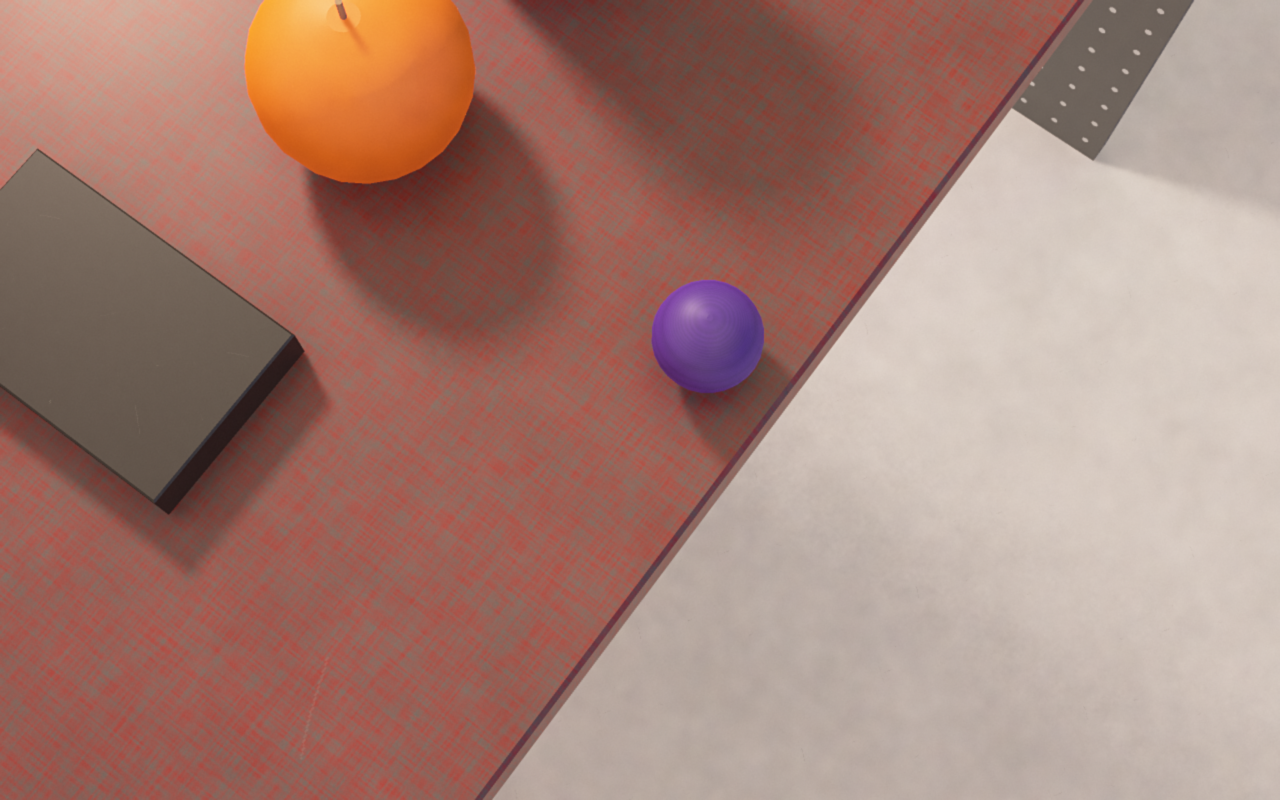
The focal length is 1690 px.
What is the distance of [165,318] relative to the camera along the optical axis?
0.598 meters

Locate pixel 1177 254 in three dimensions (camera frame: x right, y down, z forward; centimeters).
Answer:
(46.0, -12.5, 144.8)

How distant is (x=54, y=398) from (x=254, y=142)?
123 millimetres

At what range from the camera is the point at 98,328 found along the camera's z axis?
597 millimetres

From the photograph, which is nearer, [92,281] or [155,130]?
[92,281]

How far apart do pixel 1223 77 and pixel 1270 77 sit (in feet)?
0.136

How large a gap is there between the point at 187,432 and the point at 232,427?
18 mm

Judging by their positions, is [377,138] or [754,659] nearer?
[377,138]

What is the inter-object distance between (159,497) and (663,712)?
2.654 ft

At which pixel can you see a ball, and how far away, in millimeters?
(707, 336), 576 millimeters

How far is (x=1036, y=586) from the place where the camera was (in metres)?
1.367

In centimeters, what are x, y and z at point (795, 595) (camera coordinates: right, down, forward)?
(12.6, 15.8, 136.5)

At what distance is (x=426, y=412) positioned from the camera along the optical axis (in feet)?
1.999

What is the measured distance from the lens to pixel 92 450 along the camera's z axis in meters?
0.584

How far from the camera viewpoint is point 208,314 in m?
0.598

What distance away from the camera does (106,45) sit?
651 millimetres

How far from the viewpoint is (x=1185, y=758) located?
1.329 meters

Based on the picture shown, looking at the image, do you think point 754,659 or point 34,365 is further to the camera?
point 754,659
